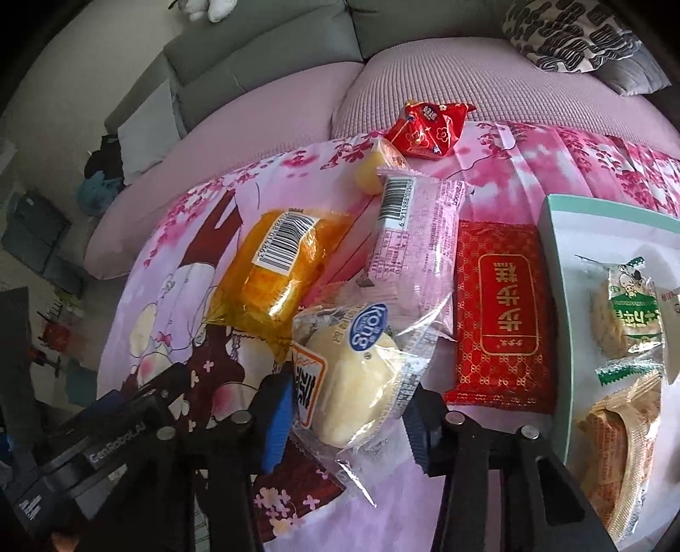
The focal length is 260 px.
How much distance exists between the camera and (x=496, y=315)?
0.386 feet

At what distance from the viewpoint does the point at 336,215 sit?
0.602 feet

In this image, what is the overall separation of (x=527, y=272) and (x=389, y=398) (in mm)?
105

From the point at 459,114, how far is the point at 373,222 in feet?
0.39

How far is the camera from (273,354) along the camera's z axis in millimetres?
168

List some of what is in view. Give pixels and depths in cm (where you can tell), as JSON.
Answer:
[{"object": "orange packet", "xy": [281, 272], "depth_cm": 14.9}, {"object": "green-rimmed tray", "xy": [553, 255], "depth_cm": 10.5}, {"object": "desk", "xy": [489, 488]}]

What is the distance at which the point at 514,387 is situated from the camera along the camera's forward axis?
0.327 ft

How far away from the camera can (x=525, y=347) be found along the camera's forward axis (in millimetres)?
105

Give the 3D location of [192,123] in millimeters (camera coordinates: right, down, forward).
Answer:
(-632, -729, 763)

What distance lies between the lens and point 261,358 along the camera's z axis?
0.17m

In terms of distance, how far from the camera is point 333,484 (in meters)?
0.12

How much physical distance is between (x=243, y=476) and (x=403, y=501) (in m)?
0.10

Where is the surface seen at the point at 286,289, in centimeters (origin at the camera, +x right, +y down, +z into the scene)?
(-3.4, -0.6, 15.0)

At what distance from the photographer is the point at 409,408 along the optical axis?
94 millimetres

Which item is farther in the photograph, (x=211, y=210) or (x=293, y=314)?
(x=211, y=210)

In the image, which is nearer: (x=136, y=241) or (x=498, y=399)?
(x=498, y=399)

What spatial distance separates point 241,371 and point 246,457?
119 millimetres

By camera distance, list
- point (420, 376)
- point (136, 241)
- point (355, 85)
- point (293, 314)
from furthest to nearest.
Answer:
point (136, 241)
point (355, 85)
point (293, 314)
point (420, 376)
